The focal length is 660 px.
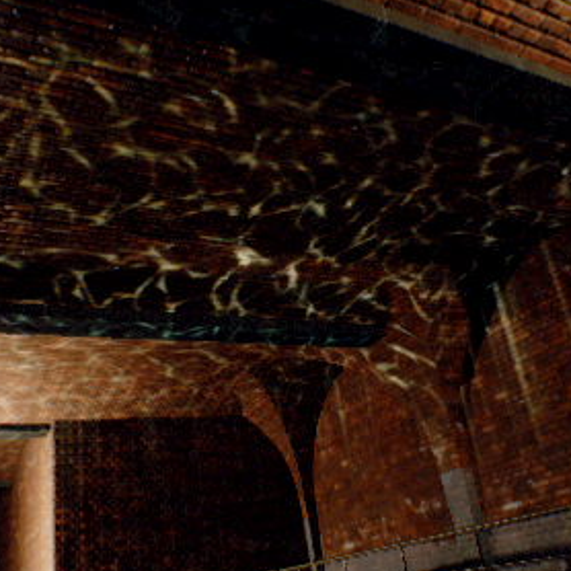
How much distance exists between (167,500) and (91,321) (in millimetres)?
5568

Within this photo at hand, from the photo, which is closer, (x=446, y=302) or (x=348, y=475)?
(x=446, y=302)

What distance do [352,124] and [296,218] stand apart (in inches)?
72.4

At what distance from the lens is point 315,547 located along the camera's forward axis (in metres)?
12.9

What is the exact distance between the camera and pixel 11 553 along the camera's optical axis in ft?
50.2

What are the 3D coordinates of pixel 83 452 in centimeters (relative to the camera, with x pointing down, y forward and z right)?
(303, 1191, -360)

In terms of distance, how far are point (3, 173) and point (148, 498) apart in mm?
7816

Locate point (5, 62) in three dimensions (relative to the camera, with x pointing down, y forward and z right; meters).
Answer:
(-1.53, 4.69, -1.92)

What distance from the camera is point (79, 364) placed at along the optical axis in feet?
34.5

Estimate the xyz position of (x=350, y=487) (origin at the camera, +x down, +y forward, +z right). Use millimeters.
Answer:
(3831, 12226, 1243)

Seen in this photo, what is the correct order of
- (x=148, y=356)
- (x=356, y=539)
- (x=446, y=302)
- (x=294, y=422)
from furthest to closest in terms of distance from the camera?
(x=294, y=422)
(x=356, y=539)
(x=148, y=356)
(x=446, y=302)

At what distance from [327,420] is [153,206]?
25.0ft

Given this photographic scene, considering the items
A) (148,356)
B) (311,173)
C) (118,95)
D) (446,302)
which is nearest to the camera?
(118,95)

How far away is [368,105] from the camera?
17.7ft

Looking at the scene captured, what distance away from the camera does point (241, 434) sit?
13455 millimetres

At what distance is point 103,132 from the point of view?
5.61m

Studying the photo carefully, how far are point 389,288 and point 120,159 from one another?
4.40 meters

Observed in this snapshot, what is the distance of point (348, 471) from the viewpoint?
12329 millimetres

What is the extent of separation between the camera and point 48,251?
701cm

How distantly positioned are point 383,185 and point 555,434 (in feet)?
13.4

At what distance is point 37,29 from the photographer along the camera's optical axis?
171 inches

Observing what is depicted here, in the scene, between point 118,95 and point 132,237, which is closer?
point 118,95

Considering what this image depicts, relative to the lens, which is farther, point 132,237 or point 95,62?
point 132,237
